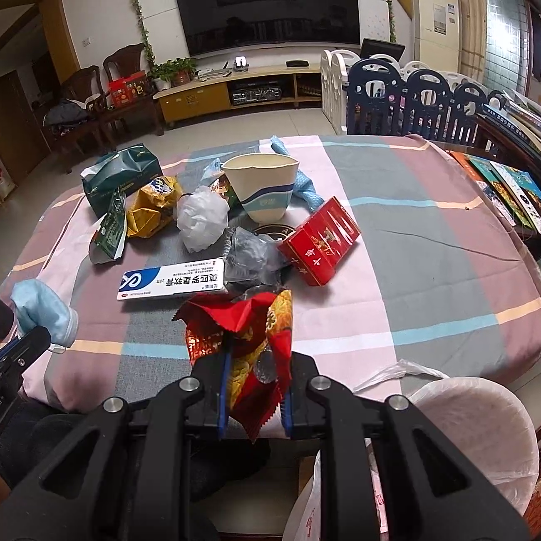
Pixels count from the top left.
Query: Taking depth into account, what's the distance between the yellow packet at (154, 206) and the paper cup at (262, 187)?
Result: Close to 6.2 inches.
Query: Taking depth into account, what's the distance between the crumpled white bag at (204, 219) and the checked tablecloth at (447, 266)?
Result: Close to 12.2 inches.
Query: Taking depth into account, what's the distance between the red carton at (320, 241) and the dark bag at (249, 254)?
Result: Close to 3.0 inches.
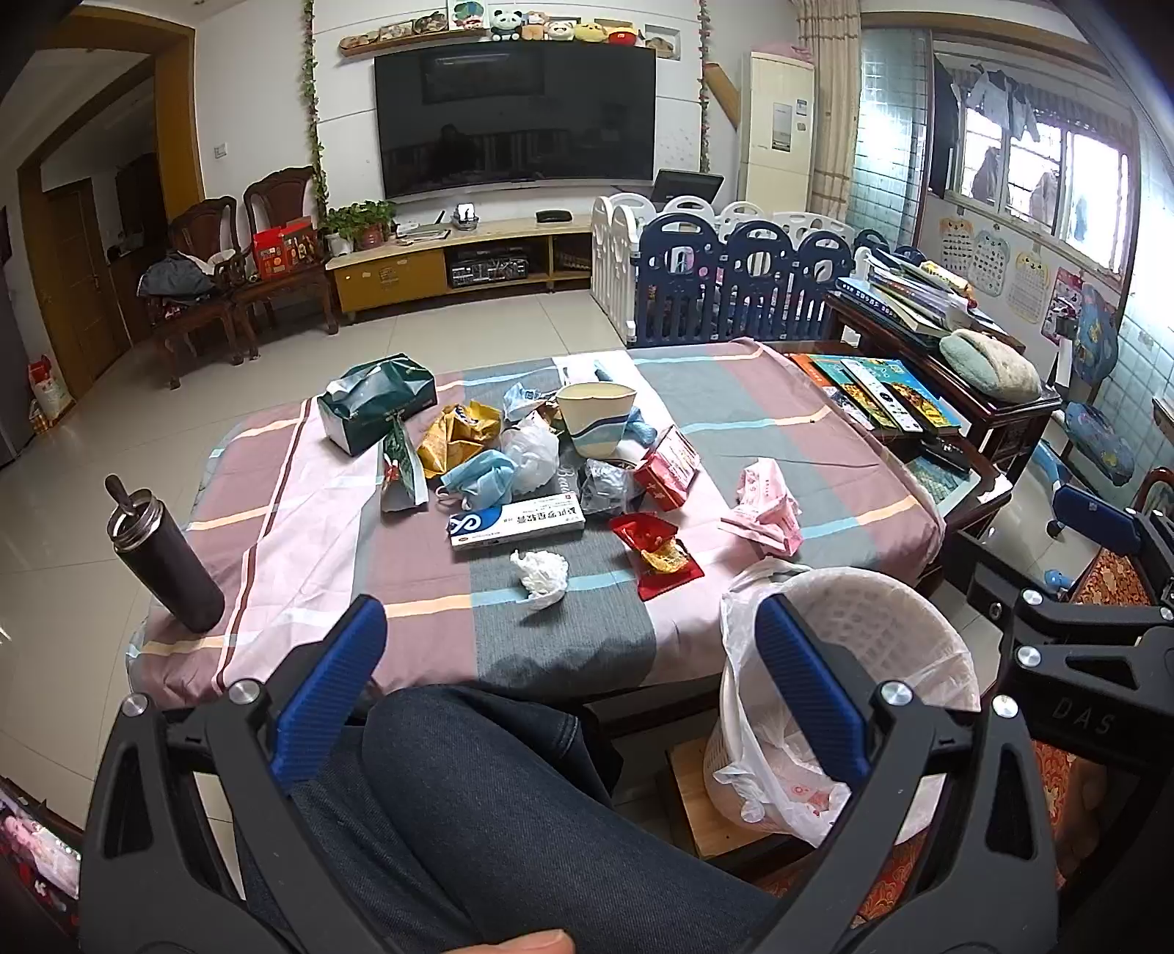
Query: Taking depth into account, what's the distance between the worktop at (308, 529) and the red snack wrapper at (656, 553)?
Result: Close to 15.5 inches.
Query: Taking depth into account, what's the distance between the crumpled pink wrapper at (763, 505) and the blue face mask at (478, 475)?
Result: Close to 11.9 inches.
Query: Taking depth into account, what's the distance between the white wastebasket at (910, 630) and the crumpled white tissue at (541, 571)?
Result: Close to 15.9 inches.
